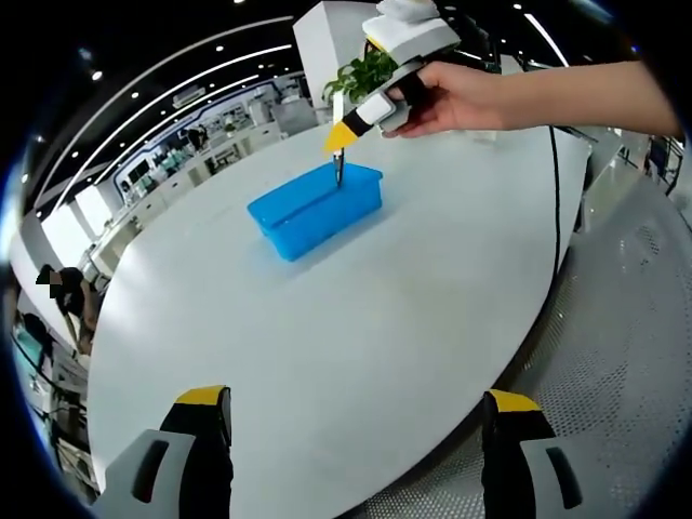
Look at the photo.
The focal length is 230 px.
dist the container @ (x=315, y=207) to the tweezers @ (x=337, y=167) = 5.6 centimeters
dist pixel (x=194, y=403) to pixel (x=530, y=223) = 37.8 centimeters
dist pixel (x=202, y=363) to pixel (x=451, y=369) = 24.8 centimeters
